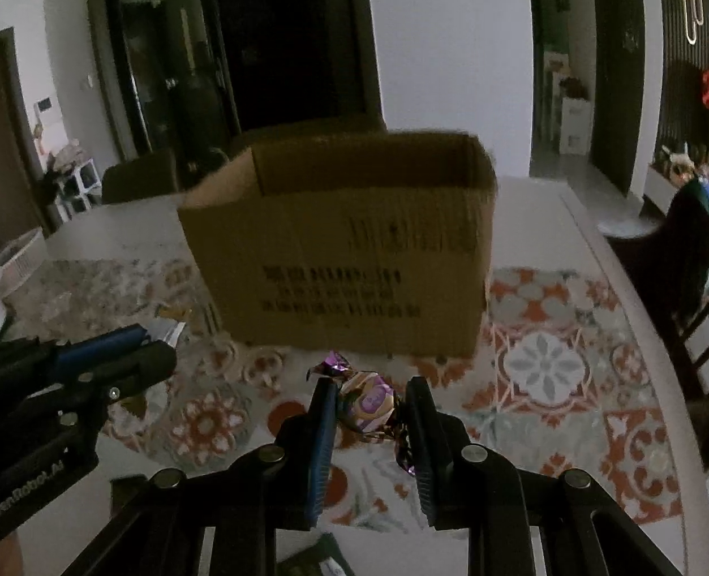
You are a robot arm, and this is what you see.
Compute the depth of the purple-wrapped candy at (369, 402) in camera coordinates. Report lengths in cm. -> 10.5 cm
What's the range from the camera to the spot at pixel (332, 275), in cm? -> 24.5 cm
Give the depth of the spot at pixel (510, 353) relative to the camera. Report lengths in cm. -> 27.4 cm
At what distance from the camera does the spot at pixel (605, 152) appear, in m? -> 2.276 m
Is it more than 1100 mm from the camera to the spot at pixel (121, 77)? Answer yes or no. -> yes
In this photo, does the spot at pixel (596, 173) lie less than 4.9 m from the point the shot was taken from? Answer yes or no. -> yes
